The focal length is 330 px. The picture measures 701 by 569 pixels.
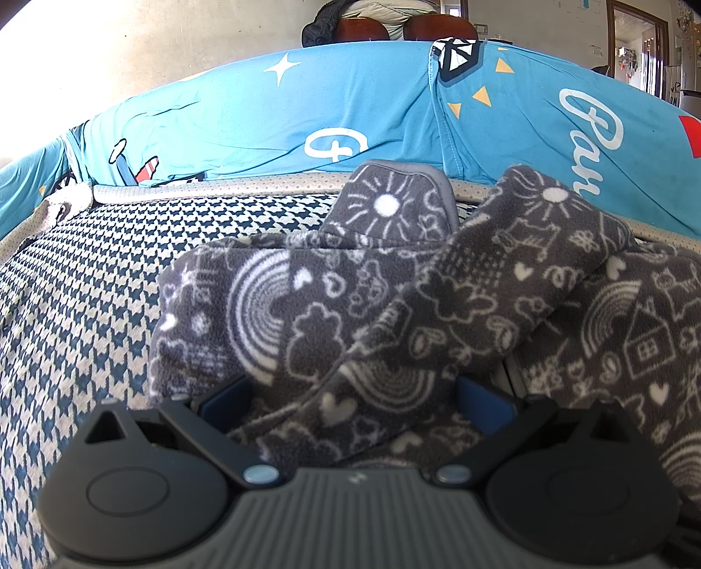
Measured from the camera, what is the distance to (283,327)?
155 mm

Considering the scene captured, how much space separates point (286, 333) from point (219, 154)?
343 mm

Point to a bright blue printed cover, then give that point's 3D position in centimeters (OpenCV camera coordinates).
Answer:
(306,109), at (-5.8, -22.3, 32.4)

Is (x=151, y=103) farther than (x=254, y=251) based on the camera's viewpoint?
Yes

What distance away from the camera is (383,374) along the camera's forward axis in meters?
0.128

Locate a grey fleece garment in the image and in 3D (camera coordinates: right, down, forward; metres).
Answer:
(394, 306), at (0.018, 0.003, 0.148)

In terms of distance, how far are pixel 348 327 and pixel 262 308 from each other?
0.047 m

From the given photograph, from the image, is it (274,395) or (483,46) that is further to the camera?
(483,46)

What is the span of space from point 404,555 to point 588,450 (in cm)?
5.0

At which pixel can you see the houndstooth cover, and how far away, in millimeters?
[88,272], 258 millimeters

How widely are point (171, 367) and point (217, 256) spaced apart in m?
0.068

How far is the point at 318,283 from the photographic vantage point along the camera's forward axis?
16.7cm

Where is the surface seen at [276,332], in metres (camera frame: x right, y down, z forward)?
(-0.040, 0.016, 0.155)

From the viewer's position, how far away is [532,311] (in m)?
0.137

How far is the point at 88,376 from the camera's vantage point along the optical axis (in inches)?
6.24

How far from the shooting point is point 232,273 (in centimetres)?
16.7

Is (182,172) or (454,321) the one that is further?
(182,172)

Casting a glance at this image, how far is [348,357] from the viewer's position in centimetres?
12.9

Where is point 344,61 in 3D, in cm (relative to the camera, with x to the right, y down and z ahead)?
(-1.3, -27.3, 29.1)

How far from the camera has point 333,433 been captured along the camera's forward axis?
116 millimetres
